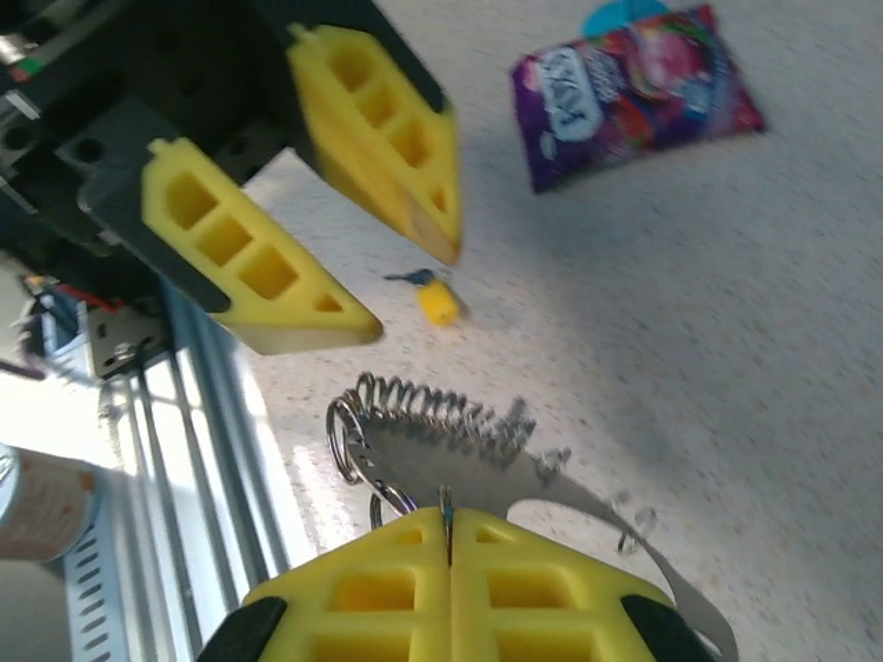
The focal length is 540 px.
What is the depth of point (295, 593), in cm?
6.4
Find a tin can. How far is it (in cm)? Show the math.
Position in the image: (47, 493)
Endpoints: (48, 455), (48, 560)
Size in pixels = 560 - 455 = 105 px
Physical size: about 7.3 cm
Distance from the camera = focal length * physical size / size in pixels = 540 * 7.3 / 105 = 37.5 cm
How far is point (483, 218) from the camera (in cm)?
41.4
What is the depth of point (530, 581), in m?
0.07
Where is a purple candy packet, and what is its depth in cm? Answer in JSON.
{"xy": [654, 86], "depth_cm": 38.8}
